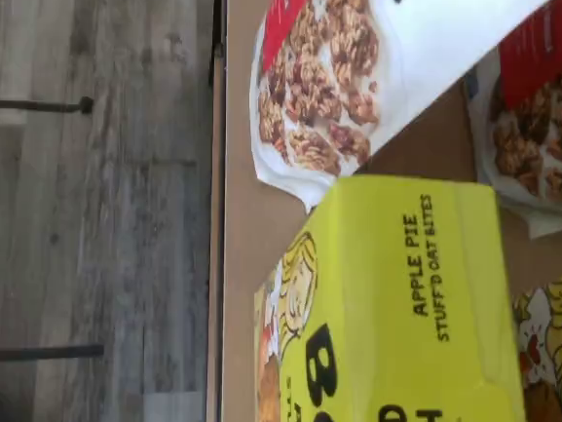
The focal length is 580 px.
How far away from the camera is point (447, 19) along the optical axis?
0.180m

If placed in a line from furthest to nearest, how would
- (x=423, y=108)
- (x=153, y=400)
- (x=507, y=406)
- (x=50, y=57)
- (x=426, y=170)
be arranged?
1. (x=50, y=57)
2. (x=153, y=400)
3. (x=426, y=170)
4. (x=423, y=108)
5. (x=507, y=406)

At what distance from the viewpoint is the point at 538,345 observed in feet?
0.800

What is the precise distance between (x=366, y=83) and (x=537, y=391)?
0.142 metres

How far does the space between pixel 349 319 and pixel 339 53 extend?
0.391 feet

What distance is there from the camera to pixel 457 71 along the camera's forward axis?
0.600 feet

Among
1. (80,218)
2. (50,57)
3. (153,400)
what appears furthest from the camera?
(50,57)

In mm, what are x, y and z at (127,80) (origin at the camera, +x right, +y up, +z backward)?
(-303, 256, -1168)

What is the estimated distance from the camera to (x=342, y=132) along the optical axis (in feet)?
0.823

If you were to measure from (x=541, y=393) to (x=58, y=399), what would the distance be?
33.99 inches

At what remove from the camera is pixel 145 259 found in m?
1.036

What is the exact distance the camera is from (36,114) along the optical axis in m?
1.117

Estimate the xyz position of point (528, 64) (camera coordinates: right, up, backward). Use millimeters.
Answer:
(126, 74, -303)

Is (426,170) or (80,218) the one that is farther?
(80,218)

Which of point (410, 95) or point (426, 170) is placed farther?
point (426, 170)

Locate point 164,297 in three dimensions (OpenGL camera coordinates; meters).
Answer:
(-0.203, -0.150, -1.014)

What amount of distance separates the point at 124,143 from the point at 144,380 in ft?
1.443

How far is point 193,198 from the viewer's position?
3.582 ft

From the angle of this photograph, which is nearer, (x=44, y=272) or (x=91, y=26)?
(x=44, y=272)

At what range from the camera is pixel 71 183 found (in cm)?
107.2

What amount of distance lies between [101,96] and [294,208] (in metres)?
0.922

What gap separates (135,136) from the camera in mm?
1124

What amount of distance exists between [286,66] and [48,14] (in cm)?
109.7
